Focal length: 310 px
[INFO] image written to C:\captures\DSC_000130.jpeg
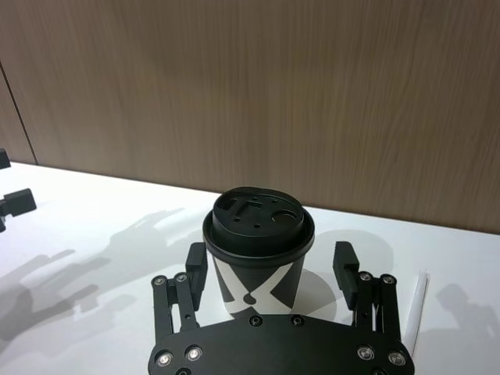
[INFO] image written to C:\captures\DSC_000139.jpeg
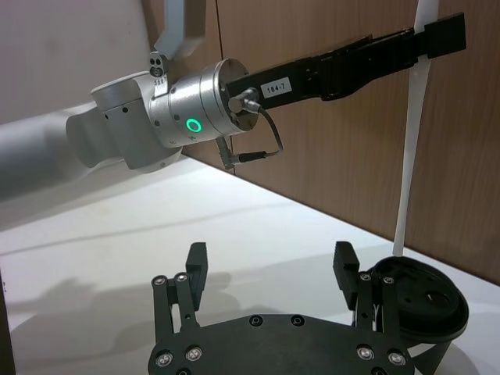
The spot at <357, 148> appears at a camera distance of 49.0cm.
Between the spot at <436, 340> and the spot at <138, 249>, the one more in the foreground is the spot at <436, 340>.
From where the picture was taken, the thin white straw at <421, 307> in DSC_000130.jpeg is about 28.8cm away.
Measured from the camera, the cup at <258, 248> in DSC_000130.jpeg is 21.4cm away.
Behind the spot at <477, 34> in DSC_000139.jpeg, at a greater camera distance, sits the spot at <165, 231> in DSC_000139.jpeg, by 25.6cm.
